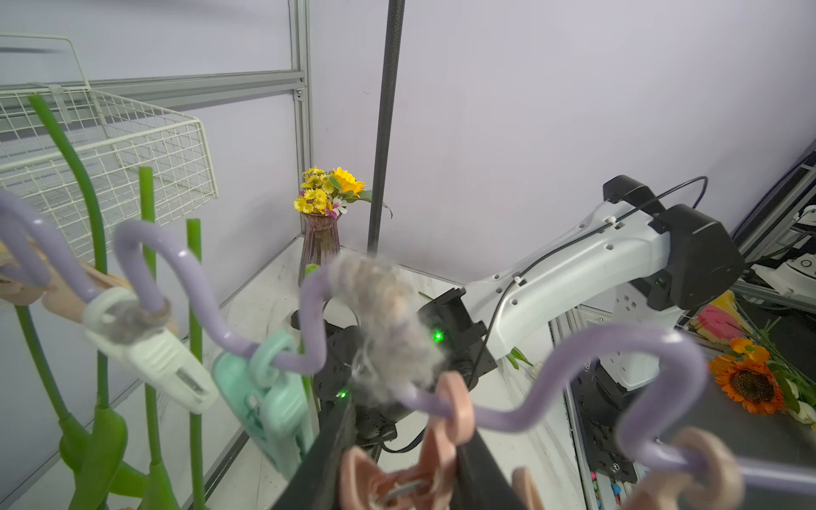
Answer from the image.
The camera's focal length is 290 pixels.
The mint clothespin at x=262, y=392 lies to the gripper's left.
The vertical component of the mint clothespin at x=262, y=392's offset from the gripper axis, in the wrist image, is 1.0 cm up.
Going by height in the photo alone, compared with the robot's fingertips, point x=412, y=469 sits lower.
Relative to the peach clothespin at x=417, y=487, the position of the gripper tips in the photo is higher.
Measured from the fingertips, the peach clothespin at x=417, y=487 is 2.1 cm away.
